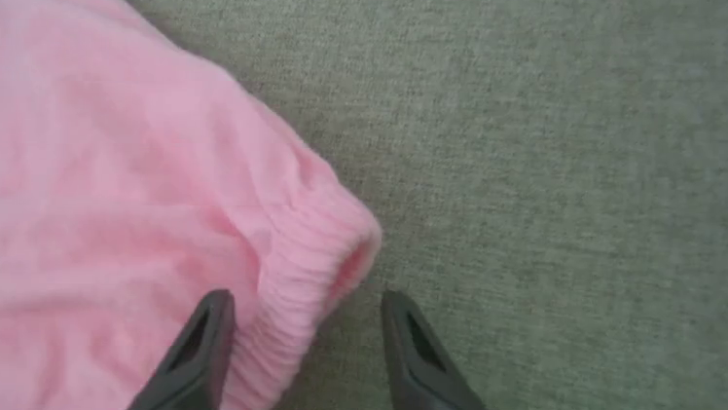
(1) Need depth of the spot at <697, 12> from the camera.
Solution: Approx. 5.3 in
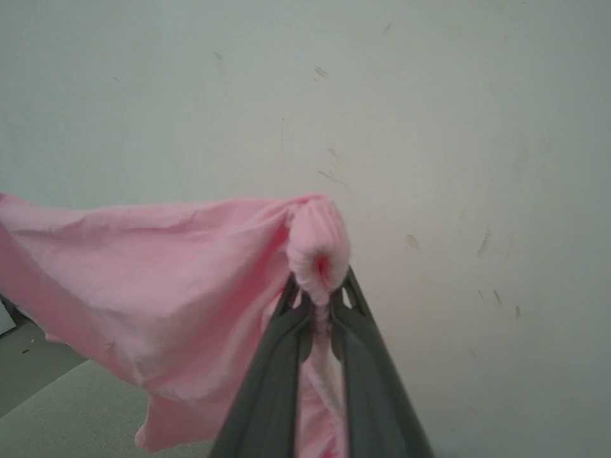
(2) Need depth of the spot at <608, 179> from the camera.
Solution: Approx. 7.7 in
